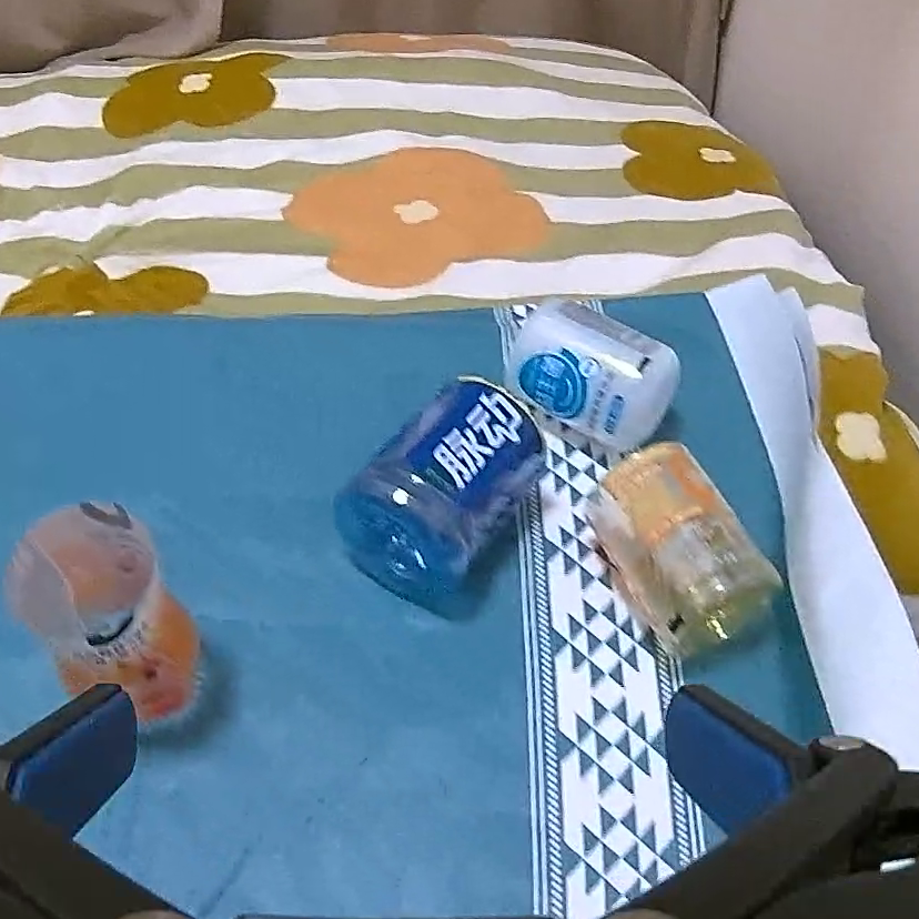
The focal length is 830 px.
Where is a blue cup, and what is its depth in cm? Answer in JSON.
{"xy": [448, 502], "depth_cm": 33.7}
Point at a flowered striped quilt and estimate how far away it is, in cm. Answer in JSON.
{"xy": [382, 147], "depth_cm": 97.8}
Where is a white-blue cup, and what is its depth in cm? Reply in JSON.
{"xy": [593, 380], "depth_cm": 39.6}
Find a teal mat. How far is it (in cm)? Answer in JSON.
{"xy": [293, 435], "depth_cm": 43.9}
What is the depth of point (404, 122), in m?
1.012
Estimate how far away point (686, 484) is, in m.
0.341
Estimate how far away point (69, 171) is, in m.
0.993
